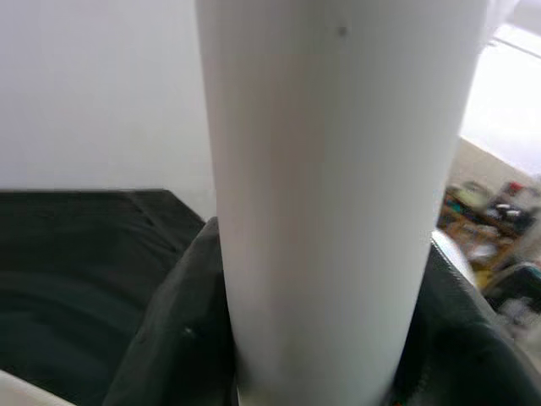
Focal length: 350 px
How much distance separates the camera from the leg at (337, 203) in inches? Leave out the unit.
2.1

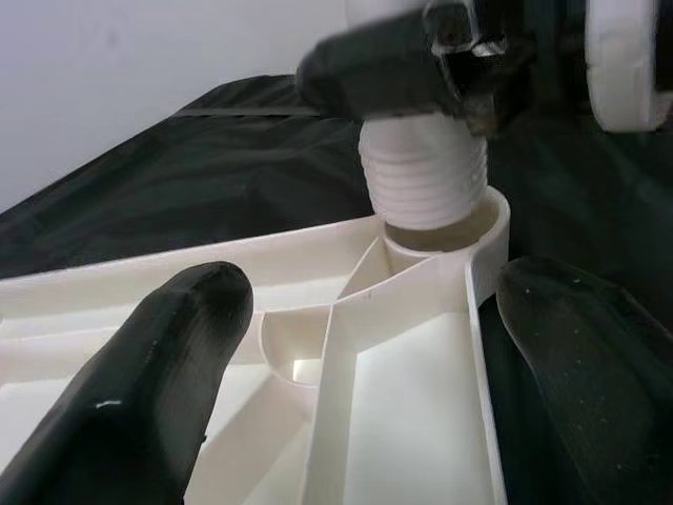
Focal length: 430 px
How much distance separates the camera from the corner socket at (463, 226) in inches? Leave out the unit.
7.1

